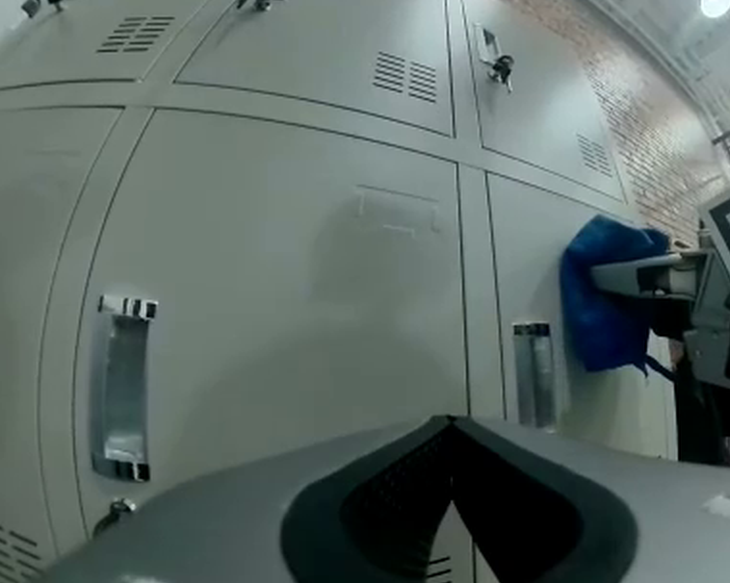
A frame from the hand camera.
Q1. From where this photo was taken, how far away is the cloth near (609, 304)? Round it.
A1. 20 centimetres

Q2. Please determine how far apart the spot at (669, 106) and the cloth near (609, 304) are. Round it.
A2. 447 centimetres

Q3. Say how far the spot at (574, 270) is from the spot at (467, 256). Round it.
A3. 11 centimetres

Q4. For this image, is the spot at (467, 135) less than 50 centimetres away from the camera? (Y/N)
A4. Y

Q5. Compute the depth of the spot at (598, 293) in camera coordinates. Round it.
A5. 20 centimetres

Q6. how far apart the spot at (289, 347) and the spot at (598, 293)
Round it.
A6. 26 centimetres

